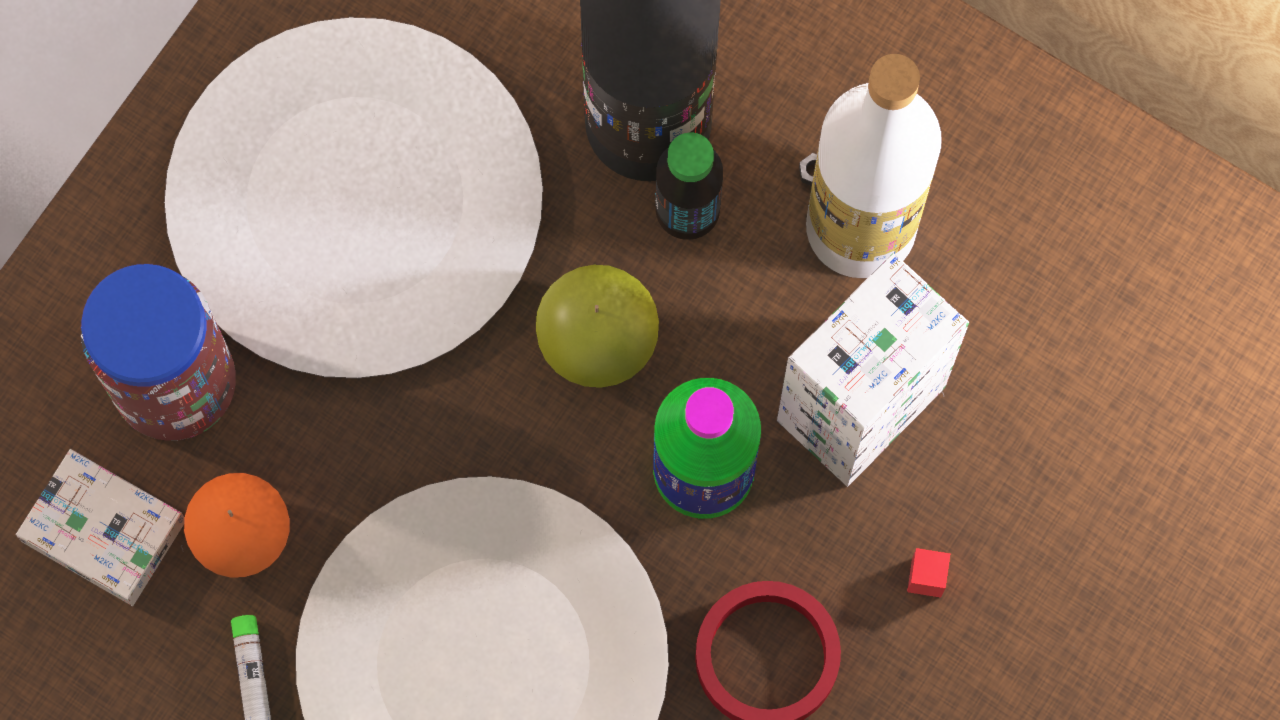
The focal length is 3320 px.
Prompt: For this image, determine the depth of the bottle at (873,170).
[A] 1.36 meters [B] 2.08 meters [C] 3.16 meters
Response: [B]

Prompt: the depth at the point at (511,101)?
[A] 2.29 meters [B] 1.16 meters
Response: [A]

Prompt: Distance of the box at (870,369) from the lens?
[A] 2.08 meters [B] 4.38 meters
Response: [A]

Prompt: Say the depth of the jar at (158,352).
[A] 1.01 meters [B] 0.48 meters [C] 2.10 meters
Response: [C]

